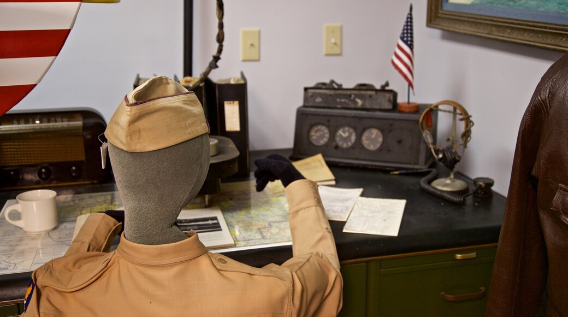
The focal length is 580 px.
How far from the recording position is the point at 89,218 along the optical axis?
118 cm

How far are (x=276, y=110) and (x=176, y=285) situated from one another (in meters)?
1.22

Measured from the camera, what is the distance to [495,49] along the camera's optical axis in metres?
1.67

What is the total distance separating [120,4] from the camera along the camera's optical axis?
1860 mm

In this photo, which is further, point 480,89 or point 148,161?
point 480,89

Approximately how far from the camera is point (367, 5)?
2.07 metres

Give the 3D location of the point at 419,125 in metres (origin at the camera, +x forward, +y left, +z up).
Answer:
(1.74, -0.41, 0.10)

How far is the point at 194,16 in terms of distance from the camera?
194 centimetres

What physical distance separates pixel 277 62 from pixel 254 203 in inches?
26.6

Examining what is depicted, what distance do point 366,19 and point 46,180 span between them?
1.21 metres

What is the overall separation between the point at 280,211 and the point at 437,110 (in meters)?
0.65

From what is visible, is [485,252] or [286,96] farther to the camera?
[286,96]

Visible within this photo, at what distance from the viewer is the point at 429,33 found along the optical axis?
6.65 feet

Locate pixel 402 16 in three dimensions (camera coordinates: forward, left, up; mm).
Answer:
(2105, -434, 520)

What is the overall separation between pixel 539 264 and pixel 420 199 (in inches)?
20.5

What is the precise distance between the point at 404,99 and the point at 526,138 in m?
1.19

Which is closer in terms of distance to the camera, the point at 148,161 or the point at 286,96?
the point at 148,161

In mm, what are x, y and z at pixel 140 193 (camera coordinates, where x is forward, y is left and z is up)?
(909, 227, -55)

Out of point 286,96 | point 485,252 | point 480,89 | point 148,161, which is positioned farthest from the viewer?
point 286,96

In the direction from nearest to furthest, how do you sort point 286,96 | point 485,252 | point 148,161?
point 148,161, point 485,252, point 286,96

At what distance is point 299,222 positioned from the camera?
1.23m

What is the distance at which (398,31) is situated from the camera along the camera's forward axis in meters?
2.12

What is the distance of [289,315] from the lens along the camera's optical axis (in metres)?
0.98
